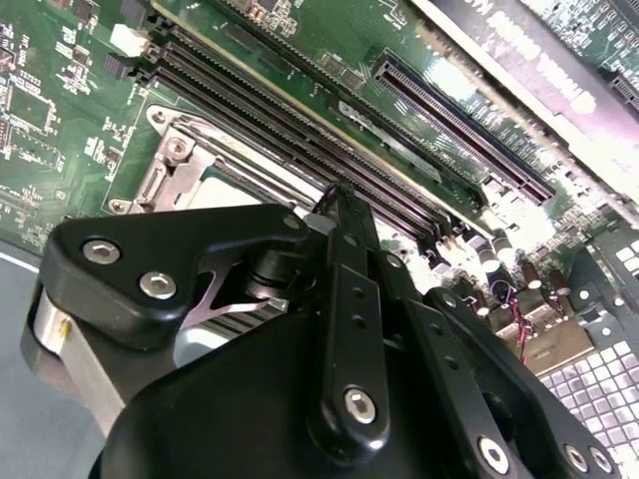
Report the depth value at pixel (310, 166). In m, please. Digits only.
0.166

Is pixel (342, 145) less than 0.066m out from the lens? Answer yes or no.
no

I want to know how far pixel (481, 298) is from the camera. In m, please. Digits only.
0.207

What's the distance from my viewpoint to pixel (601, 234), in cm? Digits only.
18.3

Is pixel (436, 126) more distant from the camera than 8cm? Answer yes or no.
yes

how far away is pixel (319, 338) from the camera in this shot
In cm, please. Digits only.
8.1

